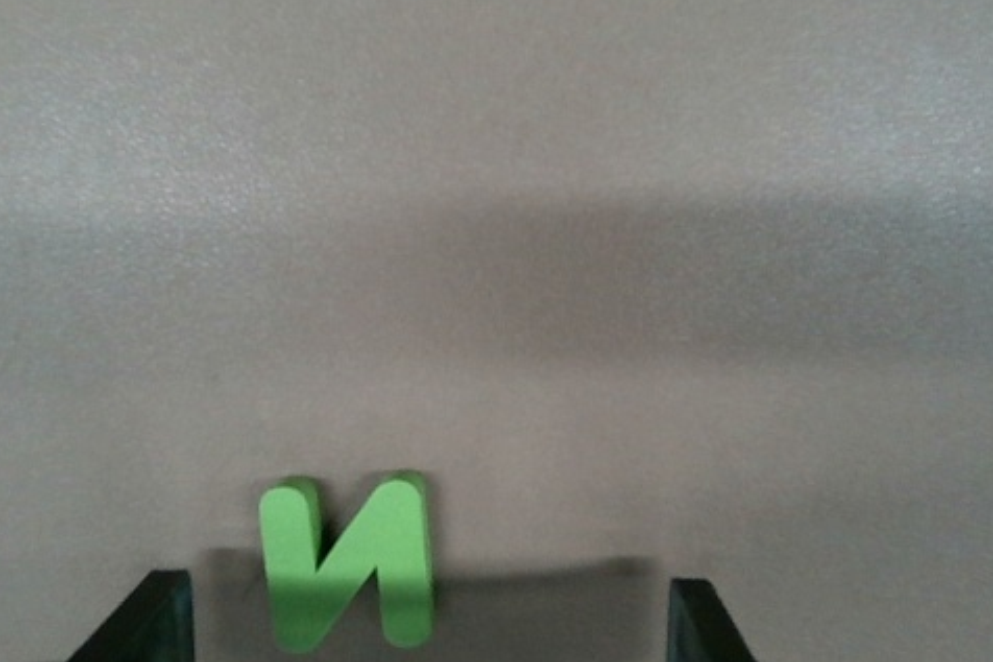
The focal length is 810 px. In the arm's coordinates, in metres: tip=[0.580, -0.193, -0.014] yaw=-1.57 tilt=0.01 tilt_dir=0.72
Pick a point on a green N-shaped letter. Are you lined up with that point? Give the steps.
Green N-shaped letter: at (311, 587)
Where the gripper would land: (431, 615)
Gap right in the picture ~ -0.021 m
Gap up in the picture ~ 0.012 m
Picture right, in the arm's axes = (cos(yaw), sin(yaw)) = (cos(-1.57), sin(-1.57)) = (0.001, -1.000)
Picture up, in the arm's axes = (-sin(yaw), cos(yaw)) = (1.000, 0.001)
Move = gap right * picture right + gap up * picture up = -0.021 * (0.001, -1.000) + 0.012 * (1.000, 0.001) = (0.012, 0.021) m
Target = tip + move = (0.580, -0.193) + (0.012, 0.021) = (0.592, -0.172) m
Distance to move = sqrt(0.012**2 + 0.021**2) = 0.024 m
Lined up (within 0.02 m)? 0.024 >= 0.02, so no
